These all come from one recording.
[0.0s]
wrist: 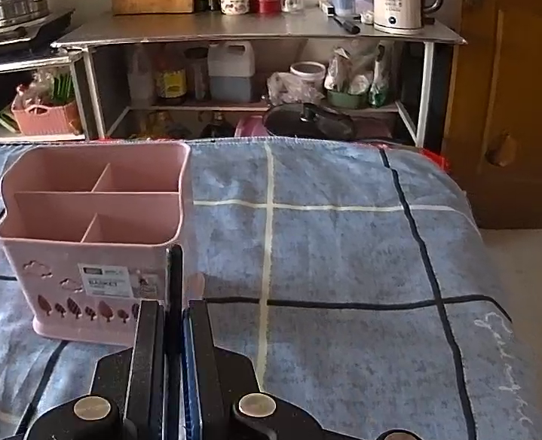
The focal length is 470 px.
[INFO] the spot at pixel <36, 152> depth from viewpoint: 1.2 feet
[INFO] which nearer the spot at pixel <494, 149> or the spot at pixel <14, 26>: the spot at pixel <14, 26>
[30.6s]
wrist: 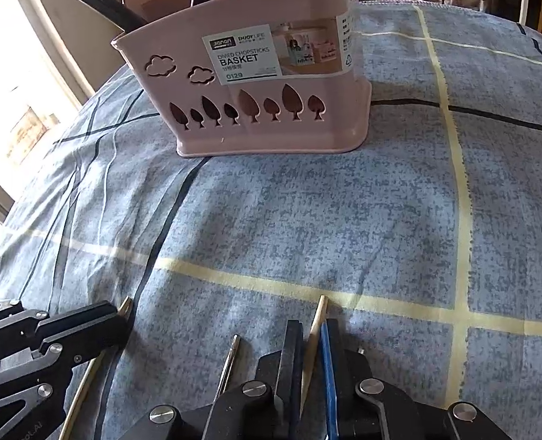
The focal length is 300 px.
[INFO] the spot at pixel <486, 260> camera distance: 0.4 feet
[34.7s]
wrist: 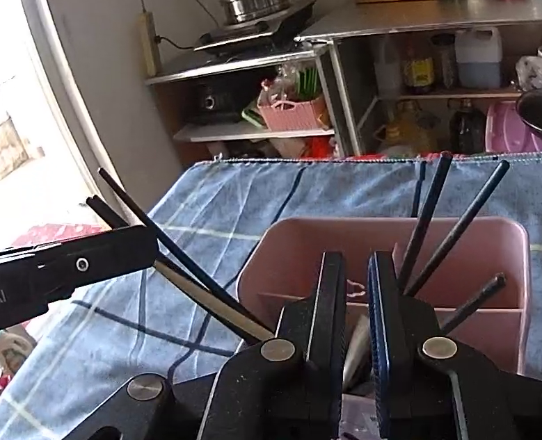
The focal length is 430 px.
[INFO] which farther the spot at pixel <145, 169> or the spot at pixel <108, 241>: the spot at pixel <145, 169>
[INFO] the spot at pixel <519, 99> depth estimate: 3.7 feet
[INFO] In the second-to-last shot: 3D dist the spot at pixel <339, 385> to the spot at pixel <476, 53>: 1.1 feet
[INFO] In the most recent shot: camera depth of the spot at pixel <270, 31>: 3.9 feet
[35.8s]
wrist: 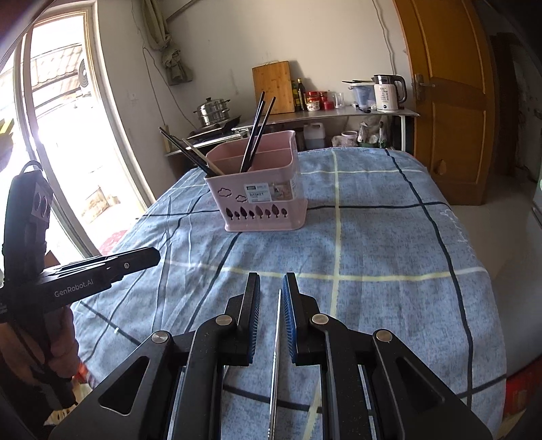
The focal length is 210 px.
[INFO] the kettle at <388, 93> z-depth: 2.8 feet
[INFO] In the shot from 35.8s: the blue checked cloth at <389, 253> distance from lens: 0.8 feet
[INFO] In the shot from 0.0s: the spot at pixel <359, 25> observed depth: 4.2 feet
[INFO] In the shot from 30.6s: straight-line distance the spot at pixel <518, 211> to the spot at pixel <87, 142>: 1.4 feet
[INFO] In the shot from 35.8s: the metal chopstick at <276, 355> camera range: 0.6 feet
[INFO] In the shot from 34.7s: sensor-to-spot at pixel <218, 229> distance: 1.7 feet
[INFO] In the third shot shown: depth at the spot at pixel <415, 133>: 4.9 feet
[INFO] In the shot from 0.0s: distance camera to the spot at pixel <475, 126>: 4.7 feet
